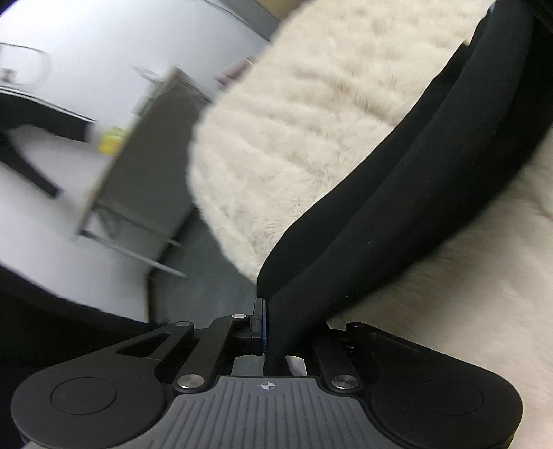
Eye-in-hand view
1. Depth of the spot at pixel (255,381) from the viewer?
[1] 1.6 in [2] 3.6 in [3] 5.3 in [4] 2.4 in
[4]
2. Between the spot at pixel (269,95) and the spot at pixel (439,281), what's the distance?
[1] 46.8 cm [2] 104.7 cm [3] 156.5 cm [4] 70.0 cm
[1]
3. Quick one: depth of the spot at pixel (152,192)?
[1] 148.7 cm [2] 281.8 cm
[1]
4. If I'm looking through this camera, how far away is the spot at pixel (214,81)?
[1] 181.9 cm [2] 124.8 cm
[2]
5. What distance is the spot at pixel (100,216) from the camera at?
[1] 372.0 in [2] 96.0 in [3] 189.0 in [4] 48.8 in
[4]
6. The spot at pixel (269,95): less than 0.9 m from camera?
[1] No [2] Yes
[2]
